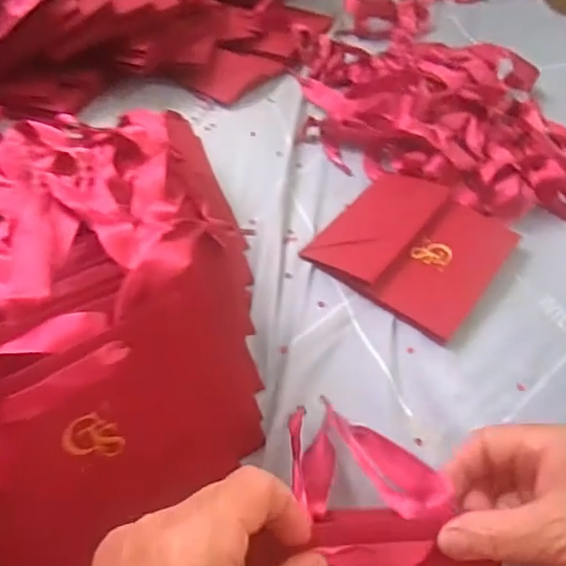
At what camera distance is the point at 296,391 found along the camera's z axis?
1.307 ft

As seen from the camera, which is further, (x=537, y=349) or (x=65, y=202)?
(x=537, y=349)

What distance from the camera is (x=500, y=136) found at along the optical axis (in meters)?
0.624

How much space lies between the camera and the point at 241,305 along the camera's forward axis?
439mm

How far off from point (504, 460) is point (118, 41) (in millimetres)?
533

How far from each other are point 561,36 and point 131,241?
2.619 feet

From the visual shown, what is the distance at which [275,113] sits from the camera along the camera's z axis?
2.051 ft

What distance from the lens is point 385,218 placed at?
0.515 metres

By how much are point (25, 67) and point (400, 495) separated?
531 mm

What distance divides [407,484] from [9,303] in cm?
23.2

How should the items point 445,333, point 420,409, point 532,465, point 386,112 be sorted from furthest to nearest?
point 386,112, point 445,333, point 420,409, point 532,465

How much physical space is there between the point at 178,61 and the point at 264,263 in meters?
0.292

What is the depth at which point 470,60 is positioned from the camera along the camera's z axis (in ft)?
2.146

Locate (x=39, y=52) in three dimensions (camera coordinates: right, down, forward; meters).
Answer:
(-0.240, -0.227, 0.575)

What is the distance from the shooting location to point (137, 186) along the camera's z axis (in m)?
0.397

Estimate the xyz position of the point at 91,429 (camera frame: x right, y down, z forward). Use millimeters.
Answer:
(-95, 73, 290)

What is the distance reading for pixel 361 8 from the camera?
2.502 ft

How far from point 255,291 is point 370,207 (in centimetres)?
14.5

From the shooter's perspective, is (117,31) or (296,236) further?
(117,31)

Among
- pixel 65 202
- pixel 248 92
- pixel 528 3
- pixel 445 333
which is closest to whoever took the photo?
pixel 65 202

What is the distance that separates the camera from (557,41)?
86.8cm

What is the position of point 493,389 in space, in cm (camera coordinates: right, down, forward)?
(15.3, 7.7, 42.5)
